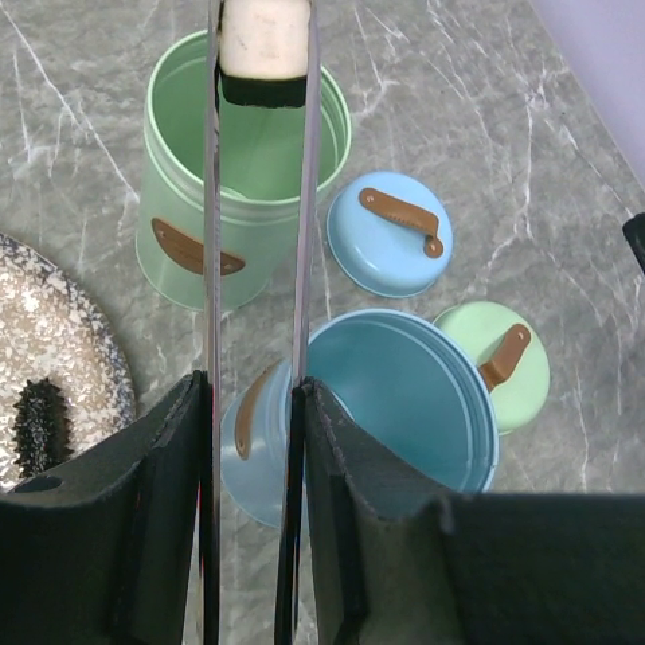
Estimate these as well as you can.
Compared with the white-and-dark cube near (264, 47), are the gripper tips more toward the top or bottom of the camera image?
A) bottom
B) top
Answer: A
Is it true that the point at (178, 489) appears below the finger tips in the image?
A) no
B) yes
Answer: B
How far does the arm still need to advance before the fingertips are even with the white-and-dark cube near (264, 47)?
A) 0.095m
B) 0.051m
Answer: B
